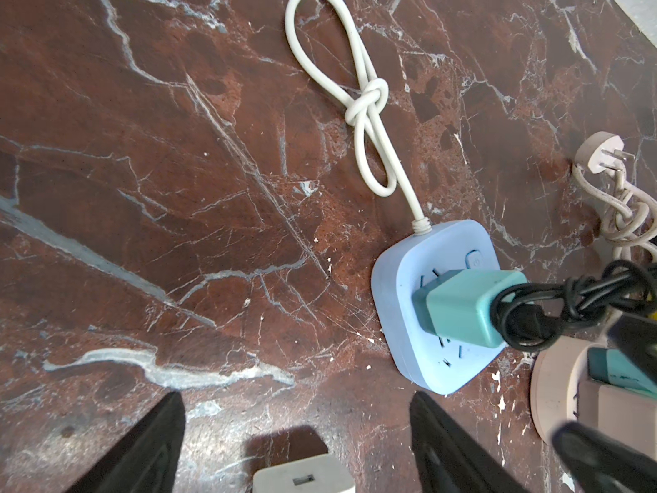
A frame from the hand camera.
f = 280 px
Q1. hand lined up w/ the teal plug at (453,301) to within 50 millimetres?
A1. No.

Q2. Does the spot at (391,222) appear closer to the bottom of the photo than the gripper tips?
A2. No.

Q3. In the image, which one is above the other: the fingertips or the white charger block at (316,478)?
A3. The fingertips.

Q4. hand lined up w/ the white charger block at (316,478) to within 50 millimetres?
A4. No.

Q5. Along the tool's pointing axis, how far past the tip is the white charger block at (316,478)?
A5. 25 millimetres.

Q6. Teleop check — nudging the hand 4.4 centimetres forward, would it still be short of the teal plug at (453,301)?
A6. Yes.

